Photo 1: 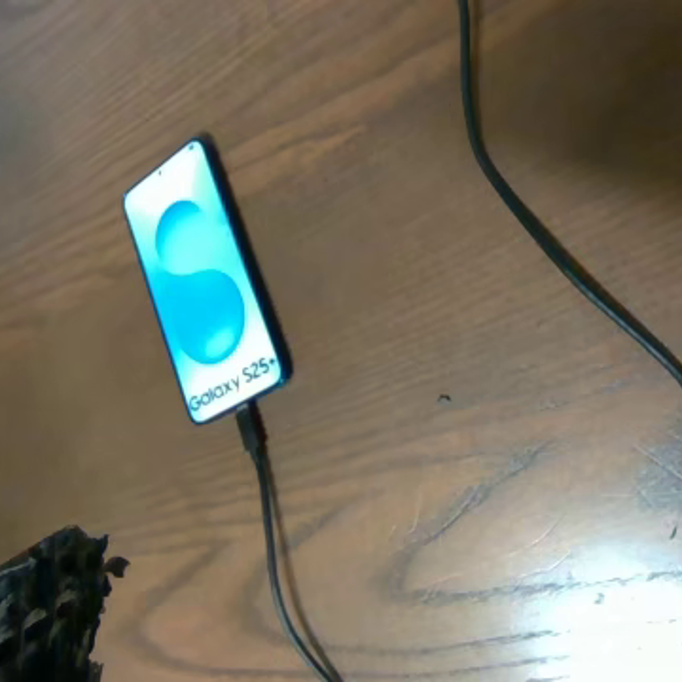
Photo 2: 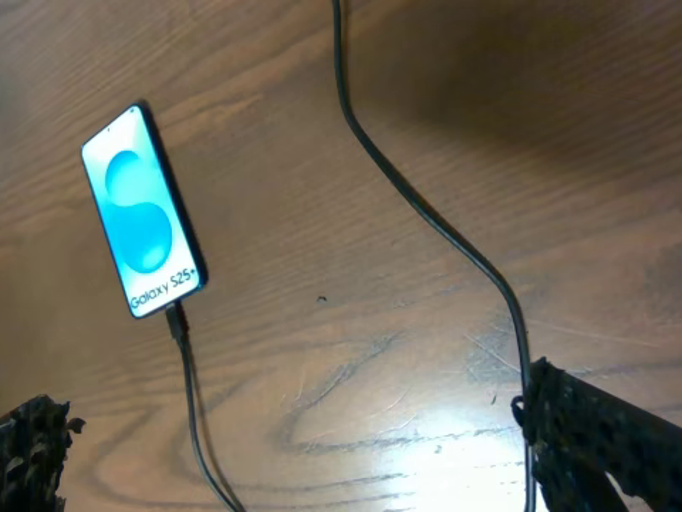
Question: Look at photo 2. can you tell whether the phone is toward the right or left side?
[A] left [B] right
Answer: A

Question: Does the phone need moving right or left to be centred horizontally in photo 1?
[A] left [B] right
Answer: B

